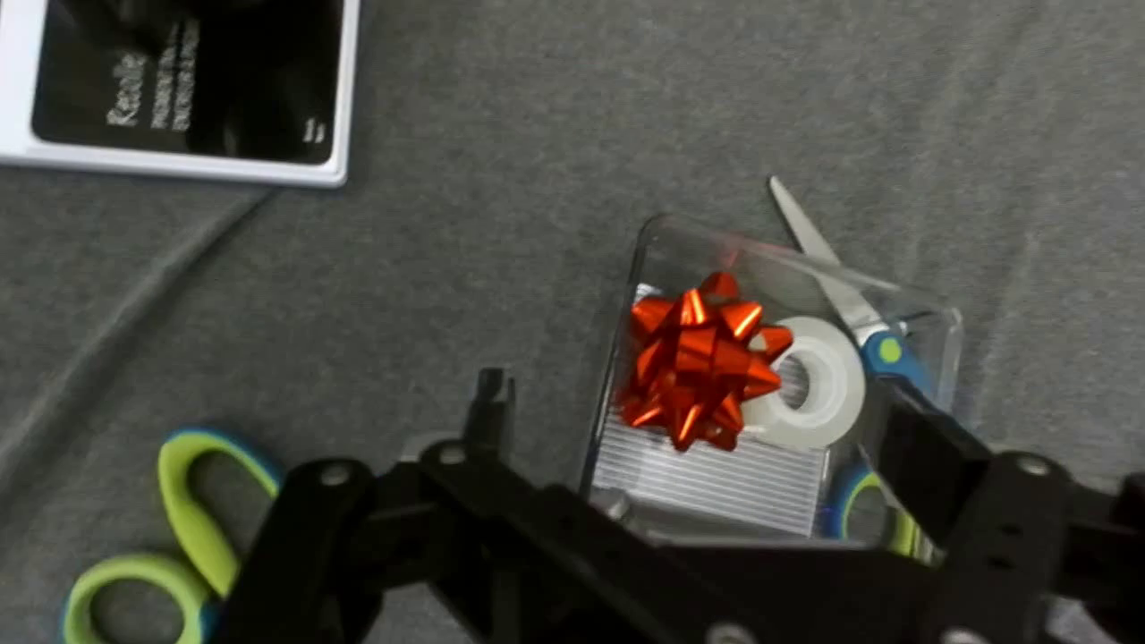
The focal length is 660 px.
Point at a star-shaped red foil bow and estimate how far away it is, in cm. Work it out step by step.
Position in the image: (703, 363)
Edge pixels: (695, 441), (720, 271)
Span in pixels = sqrt((720 - 695)**2 + (441 - 271)**2) = 172 px
True span ~ 6.8 cm
Distance = focal length * true span / span in pixels = 660 * 6.8 / 172 = 26.1 cm
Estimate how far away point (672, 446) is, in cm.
27.1
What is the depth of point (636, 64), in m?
0.292
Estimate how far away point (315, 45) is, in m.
0.248
